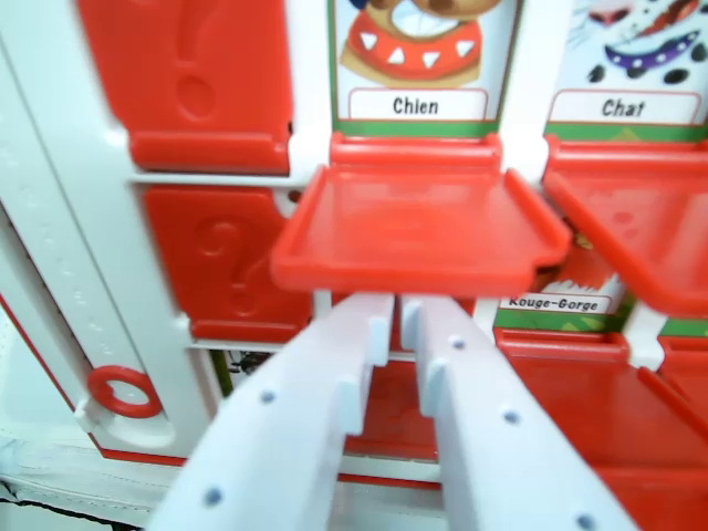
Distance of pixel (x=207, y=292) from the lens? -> Pixel (x=207, y=292) sits about 7.8 cm away.
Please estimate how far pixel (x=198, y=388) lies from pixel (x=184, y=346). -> It comes to 1.5 cm.
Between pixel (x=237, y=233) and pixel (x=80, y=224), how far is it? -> Around 2.9 cm.
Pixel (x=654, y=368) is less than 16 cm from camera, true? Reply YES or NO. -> YES
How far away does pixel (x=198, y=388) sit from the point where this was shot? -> Around 9.5 cm.
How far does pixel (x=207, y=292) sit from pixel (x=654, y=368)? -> My estimate is 9.0 cm.
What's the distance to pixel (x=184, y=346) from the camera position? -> Its depth is about 8.6 cm.
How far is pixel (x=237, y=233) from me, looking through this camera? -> The camera is 7.0 cm from pixel (x=237, y=233).
